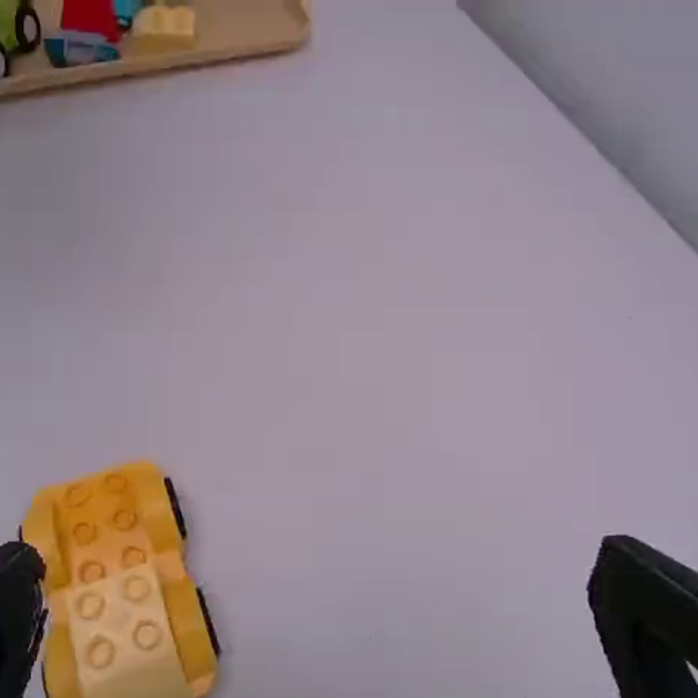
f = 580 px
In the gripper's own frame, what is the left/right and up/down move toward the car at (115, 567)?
left 8 centimeters / down 9 centimeters

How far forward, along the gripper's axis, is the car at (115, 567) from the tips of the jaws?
about 9 centimeters

